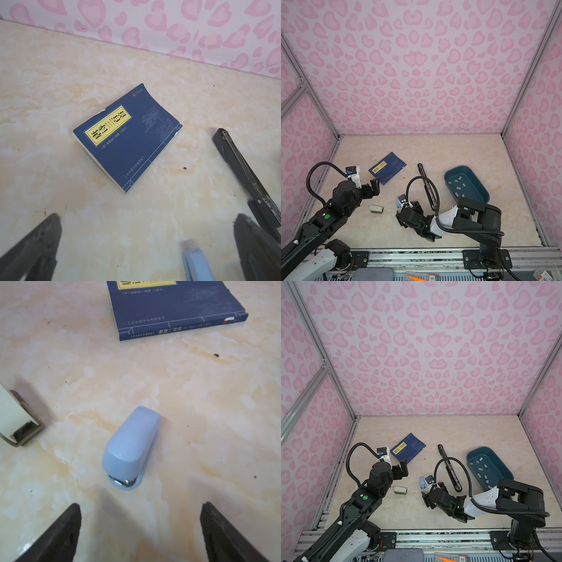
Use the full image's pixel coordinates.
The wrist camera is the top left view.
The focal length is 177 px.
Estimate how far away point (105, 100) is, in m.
0.386
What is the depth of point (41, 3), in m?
0.460
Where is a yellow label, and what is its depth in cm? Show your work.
Pixel: (109, 125)
Edge pixels: (90, 139), (125, 111)
Span in the image = √((125 − 90)² + (139 − 111)²) = 45 px
Actual span ≈ 8.7 cm
Distance from the camera = focal length × actual span / span in the image = 177 × 8.7 / 45 = 34.2 cm
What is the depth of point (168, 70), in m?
0.502
